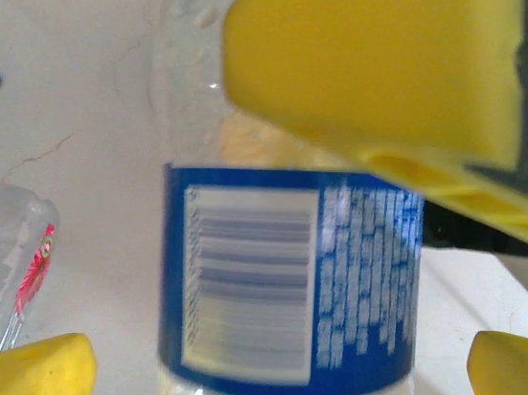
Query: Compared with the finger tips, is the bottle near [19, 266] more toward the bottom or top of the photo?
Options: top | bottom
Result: top
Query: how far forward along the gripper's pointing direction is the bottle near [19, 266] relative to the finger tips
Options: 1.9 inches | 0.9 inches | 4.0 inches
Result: 4.0 inches
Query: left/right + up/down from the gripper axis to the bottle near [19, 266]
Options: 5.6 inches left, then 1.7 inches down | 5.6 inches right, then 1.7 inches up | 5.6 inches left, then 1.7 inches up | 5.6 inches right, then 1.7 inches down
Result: 5.6 inches left, then 1.7 inches down
